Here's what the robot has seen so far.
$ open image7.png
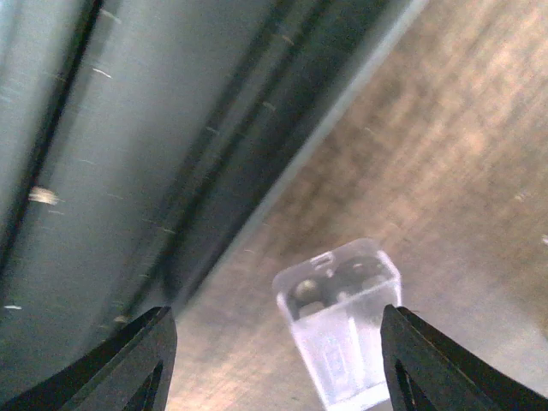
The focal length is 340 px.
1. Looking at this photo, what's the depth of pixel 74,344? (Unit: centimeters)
Around 10.5 cm.
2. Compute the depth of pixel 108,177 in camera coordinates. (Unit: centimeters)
Around 7.7 cm.
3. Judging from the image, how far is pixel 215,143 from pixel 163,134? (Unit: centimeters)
Around 1.1 cm.
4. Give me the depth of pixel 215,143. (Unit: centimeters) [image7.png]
Around 7.6 cm.
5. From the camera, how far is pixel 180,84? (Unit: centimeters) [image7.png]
Around 6.9 cm.
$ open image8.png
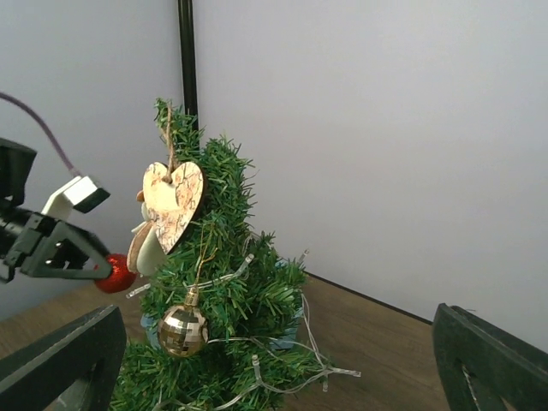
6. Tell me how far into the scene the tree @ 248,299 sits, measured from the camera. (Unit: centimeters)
Around 27.7 cm.
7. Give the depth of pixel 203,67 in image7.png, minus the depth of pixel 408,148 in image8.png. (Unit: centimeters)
-62.8 cm.
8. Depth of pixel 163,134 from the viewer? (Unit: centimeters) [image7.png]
Around 7.4 cm.
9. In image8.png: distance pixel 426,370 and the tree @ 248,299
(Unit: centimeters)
Around 50.2 cm.
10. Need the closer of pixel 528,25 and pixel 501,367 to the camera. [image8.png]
Pixel 501,367.
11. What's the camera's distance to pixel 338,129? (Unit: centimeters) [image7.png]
Around 7.9 cm.
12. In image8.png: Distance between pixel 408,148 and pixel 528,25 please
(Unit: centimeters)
Around 26.7 cm.
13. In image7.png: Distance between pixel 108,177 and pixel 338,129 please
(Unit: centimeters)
Around 5.5 cm.
